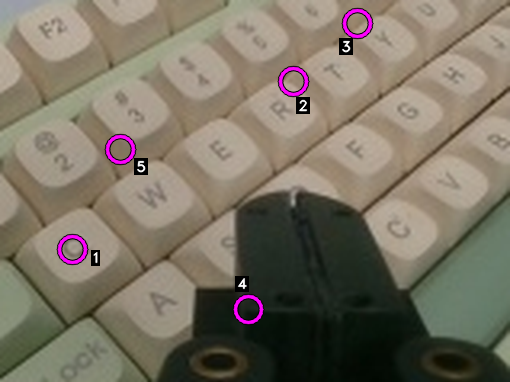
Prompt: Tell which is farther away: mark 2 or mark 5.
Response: mark 2

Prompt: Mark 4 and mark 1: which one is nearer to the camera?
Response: mark 4

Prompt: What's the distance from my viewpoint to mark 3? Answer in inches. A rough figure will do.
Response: 7 inches

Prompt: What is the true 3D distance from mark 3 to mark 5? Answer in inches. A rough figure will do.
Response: 3 inches

